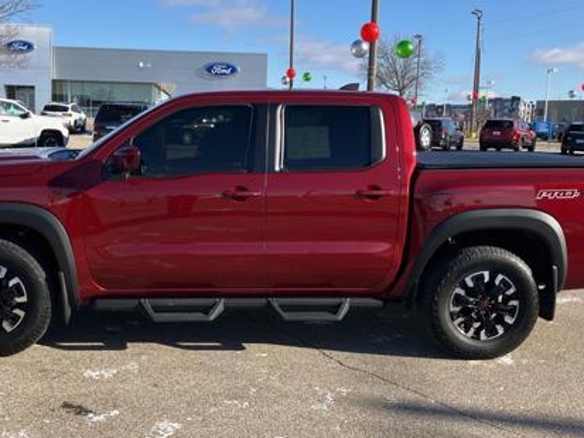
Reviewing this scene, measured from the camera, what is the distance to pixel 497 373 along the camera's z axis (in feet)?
15.8

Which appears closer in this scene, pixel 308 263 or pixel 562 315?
pixel 308 263

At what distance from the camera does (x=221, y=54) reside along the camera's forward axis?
54831 millimetres

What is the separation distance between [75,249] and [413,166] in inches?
94.3

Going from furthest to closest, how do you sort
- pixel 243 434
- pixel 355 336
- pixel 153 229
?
pixel 355 336 > pixel 153 229 > pixel 243 434

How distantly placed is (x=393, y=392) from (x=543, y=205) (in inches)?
67.0

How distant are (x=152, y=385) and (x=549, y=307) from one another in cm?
296

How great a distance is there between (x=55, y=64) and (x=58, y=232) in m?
53.2

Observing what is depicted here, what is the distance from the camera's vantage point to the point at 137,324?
554cm

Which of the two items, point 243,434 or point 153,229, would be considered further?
point 153,229

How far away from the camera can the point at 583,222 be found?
4932 mm

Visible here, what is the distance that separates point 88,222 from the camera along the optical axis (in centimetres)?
447

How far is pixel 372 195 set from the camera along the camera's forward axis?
4.70m

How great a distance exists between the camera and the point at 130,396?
4078 mm

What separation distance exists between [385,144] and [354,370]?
5.19 feet

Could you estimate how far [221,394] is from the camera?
4.18 m

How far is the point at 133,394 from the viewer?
4.10 m

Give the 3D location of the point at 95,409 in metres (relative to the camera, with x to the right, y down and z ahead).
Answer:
(-1.14, 1.11, 3.88)

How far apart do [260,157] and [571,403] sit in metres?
2.52

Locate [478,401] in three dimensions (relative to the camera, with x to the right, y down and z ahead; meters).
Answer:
(1.15, 1.14, 4.30)

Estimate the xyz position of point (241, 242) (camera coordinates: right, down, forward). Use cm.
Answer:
(-35, 16, 462)

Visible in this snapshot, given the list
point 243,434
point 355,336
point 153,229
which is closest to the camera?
point 243,434
